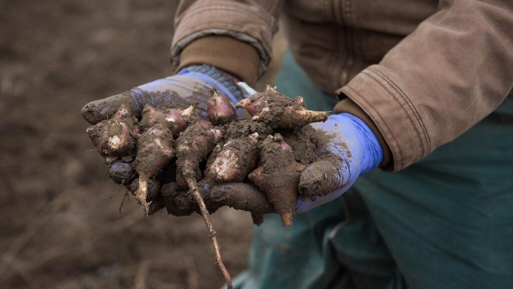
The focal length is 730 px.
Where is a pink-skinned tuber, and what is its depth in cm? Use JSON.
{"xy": [278, 176], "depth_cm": 59.2}
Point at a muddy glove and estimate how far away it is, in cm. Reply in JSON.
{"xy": [167, 93], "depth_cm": 69.7}
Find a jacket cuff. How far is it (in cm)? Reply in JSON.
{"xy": [390, 116], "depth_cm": 63.5}
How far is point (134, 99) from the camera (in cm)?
67.4
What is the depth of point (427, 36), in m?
0.644
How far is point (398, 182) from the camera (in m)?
0.784
